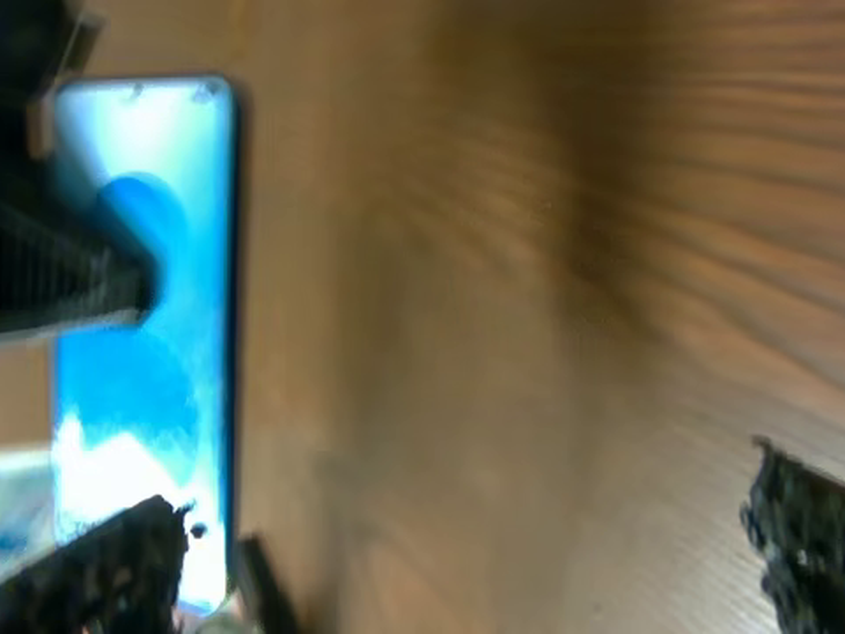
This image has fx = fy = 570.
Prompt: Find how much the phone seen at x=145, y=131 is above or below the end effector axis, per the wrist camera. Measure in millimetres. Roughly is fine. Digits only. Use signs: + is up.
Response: +52

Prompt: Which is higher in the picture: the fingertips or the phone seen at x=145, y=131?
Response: the phone seen at x=145, y=131

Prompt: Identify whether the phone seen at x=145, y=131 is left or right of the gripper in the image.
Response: left

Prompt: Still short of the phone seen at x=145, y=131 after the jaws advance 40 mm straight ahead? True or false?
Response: true

